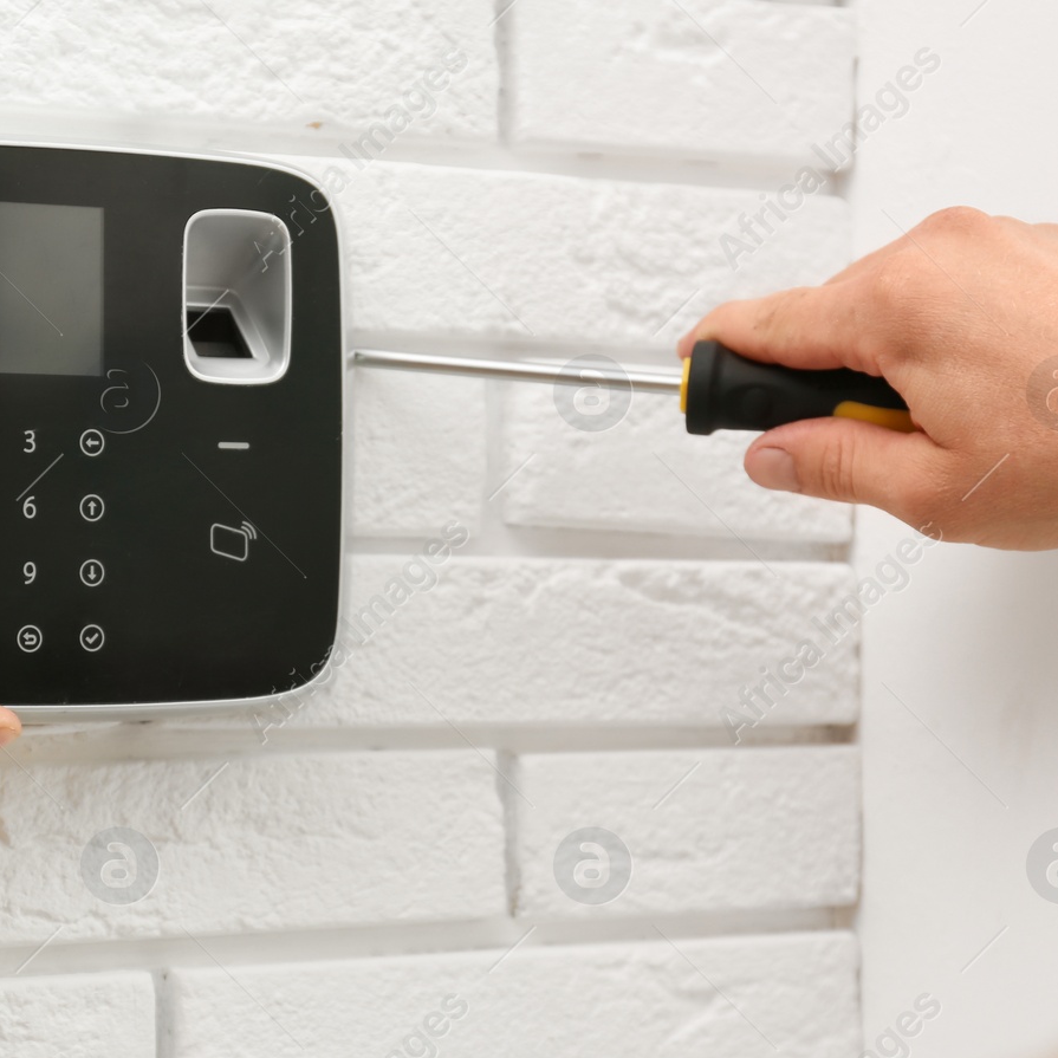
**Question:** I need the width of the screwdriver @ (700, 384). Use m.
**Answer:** About 0.023 metres.

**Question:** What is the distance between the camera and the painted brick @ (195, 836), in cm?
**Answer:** Close to 46.9 centimetres.

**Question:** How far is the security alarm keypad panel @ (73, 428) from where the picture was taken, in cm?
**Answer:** The security alarm keypad panel @ (73, 428) sits about 42.7 centimetres away.

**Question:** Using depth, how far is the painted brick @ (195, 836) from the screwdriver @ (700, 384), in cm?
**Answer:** Roughly 18.2 centimetres in a straight line.

